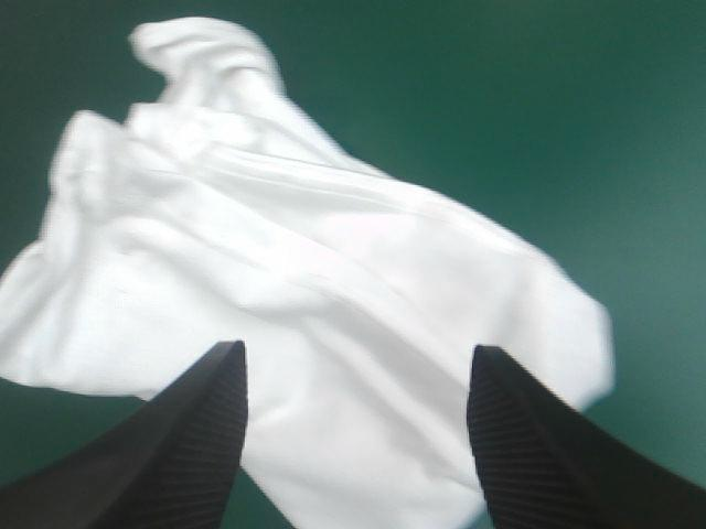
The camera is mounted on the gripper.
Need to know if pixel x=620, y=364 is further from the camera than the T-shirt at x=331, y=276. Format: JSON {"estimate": false}
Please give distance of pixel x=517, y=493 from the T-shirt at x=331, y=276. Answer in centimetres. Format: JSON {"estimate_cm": 17.6}
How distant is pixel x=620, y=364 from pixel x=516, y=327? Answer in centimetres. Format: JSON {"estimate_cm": 4.2}
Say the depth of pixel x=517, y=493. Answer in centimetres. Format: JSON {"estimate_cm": 9.2}
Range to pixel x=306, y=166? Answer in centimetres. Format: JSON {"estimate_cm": 27.8}
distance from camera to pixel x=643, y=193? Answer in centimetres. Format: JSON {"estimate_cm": 23.0}
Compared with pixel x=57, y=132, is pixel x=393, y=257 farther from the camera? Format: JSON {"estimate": false}
